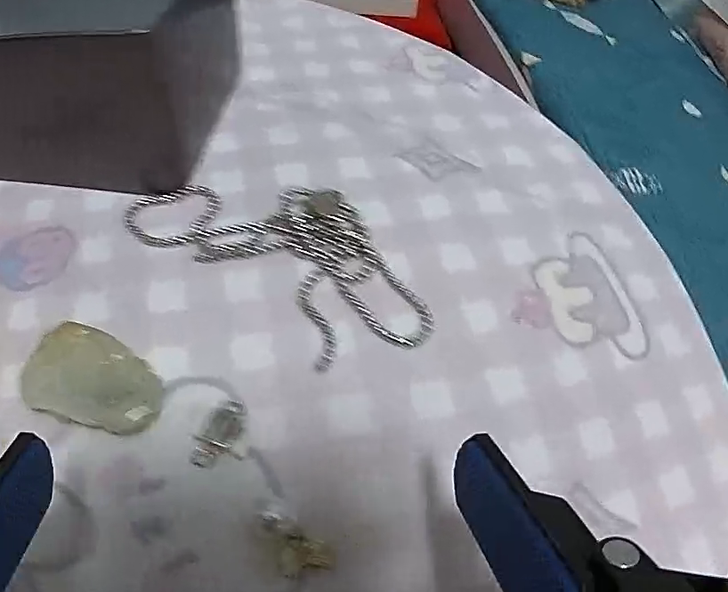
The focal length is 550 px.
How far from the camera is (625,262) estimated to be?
7.82 inches

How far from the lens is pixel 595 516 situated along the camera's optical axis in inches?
5.50

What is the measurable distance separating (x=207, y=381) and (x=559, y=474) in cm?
10.5

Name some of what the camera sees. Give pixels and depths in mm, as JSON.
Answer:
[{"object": "small earring", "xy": [298, 549], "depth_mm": 127}]

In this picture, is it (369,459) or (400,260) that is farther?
(400,260)

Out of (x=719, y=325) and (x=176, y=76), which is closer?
(x=176, y=76)

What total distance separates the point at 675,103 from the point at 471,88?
82.5 centimetres

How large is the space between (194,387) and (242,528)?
43 millimetres

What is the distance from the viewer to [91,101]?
0.15m

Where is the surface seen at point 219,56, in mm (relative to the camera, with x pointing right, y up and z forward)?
(-55, 96, 200)

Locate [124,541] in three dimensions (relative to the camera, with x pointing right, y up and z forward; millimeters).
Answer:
(-58, -63, 120)

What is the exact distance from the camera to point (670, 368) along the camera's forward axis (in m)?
0.17

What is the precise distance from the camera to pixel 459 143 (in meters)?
0.23

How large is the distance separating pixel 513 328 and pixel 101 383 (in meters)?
0.13

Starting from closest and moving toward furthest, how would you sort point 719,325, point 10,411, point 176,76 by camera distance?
point 10,411 → point 176,76 → point 719,325

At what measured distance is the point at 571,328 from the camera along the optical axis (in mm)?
177

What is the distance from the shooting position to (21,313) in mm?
154

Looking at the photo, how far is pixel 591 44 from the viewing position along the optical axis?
0.91 metres
